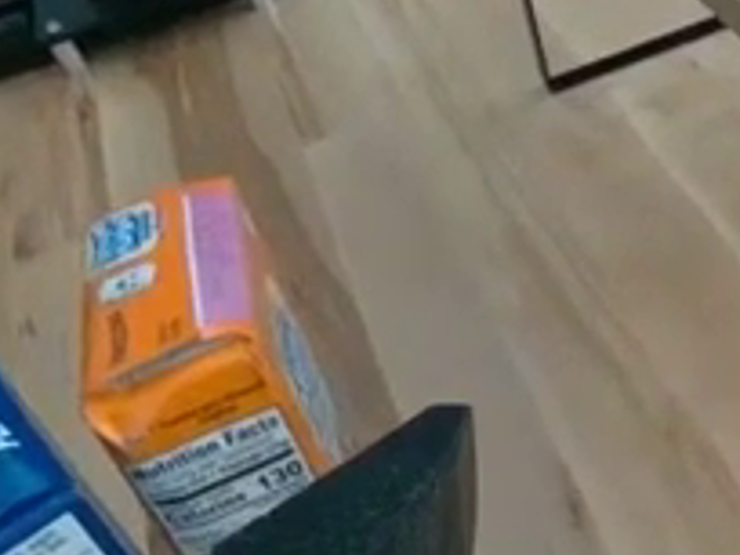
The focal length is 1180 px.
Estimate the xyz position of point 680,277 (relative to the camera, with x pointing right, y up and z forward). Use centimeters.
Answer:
(11.3, 0.0, 41.8)

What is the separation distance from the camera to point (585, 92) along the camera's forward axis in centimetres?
52.5

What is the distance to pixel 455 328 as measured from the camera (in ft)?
1.43

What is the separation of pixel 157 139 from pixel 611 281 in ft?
0.86

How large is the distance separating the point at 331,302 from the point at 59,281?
0.13 m

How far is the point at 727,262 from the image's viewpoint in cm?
41.6

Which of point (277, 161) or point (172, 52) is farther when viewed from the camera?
point (172, 52)

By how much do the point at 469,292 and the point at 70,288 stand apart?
0.585 feet

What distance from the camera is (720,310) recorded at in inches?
15.77

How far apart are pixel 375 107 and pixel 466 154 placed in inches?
2.70

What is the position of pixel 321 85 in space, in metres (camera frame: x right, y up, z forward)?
(-0.021, 0.095, 0.596)

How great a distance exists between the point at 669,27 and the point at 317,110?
0.568 feet

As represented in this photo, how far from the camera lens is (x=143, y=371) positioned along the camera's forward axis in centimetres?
27.2

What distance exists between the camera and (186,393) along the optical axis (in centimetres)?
27.1

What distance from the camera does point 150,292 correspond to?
0.29 metres

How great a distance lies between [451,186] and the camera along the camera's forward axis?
502 mm

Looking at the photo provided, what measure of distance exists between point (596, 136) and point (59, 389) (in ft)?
0.77

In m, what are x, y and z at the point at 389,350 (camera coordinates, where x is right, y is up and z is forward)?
(0.009, -0.026, 0.438)

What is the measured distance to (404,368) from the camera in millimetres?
429
